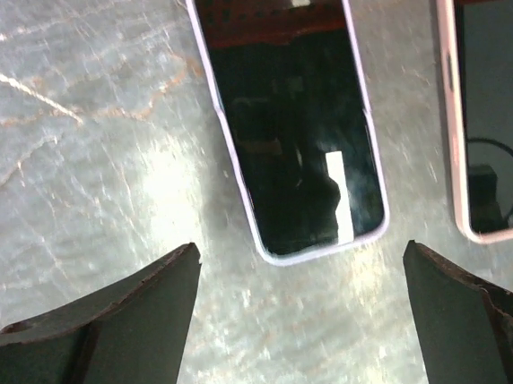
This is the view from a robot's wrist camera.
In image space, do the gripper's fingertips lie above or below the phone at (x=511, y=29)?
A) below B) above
A)
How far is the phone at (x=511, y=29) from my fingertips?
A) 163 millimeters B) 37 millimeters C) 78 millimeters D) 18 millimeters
A)
